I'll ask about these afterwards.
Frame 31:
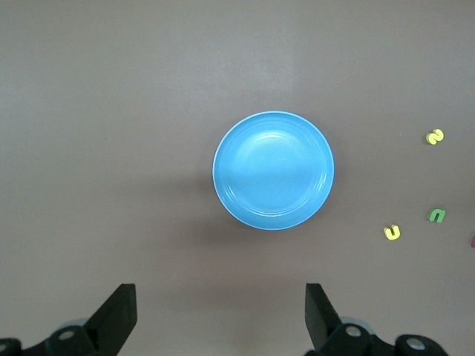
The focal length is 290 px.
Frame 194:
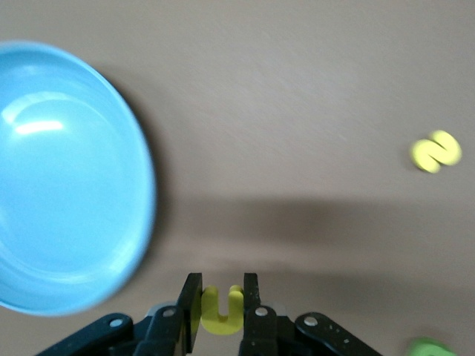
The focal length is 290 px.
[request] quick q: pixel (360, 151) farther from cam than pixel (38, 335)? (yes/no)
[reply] no
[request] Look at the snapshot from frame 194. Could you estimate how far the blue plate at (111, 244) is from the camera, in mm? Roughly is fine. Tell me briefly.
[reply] Somewhere near 216 mm.
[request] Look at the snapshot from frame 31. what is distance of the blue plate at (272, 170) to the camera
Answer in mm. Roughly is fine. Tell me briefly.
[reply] 486 mm.
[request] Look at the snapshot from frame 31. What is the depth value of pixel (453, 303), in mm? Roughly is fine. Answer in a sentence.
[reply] Pixel (453, 303) sits about 543 mm away.
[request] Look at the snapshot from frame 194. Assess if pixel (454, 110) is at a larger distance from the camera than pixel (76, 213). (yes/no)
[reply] no
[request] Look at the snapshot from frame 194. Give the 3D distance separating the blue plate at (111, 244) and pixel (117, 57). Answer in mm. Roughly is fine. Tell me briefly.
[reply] Looks like 141 mm.
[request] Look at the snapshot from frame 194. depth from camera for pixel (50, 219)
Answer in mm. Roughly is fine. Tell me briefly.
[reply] About 228 mm.
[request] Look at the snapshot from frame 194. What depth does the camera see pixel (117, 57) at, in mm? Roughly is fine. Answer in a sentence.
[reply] It's roughly 213 mm from the lens.
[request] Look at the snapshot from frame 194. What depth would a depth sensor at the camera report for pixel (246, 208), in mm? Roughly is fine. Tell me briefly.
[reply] 207 mm.
